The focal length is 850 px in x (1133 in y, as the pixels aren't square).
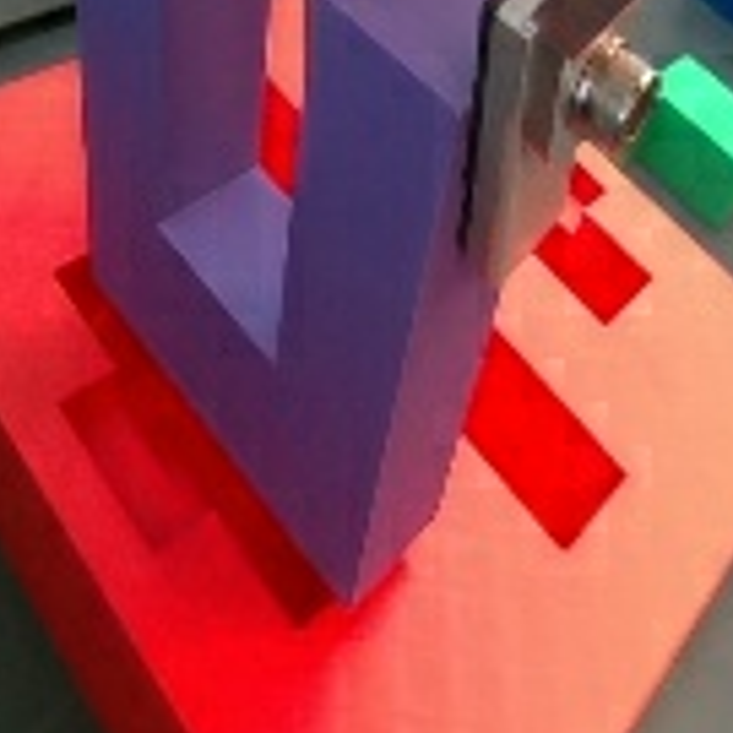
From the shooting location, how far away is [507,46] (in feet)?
0.360

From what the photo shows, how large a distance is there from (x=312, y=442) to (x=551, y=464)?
0.375 feet

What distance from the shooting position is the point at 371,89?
5.08 inches

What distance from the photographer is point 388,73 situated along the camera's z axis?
12.6 cm

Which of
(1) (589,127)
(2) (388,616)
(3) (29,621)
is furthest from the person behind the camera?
(3) (29,621)

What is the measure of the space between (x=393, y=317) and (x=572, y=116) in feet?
0.142

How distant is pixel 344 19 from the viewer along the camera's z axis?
12.8 cm

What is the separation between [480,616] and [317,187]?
10.0cm

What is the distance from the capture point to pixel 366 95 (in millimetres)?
130

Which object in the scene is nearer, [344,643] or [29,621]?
[344,643]

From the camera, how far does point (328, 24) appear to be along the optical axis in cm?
13.1

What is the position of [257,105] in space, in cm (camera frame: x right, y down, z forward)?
(-2.6, -4.6, 19.9)

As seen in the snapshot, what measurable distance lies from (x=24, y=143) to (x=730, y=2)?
47.7cm

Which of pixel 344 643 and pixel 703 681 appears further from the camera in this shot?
pixel 703 681

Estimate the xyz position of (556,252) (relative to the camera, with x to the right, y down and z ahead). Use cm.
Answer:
(7.3, -3.3, 32.3)

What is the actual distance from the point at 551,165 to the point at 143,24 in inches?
3.51

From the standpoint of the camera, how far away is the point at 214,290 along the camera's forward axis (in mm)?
185

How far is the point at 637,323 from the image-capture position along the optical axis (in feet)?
0.926

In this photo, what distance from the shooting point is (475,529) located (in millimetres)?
223

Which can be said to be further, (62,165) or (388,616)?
(62,165)

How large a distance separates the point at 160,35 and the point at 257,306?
4.7 cm

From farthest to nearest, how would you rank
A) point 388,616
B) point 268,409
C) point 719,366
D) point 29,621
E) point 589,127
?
point 719,366 > point 29,621 > point 388,616 > point 268,409 > point 589,127

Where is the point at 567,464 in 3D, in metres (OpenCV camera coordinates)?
(0.062, 0.022, 0.261)
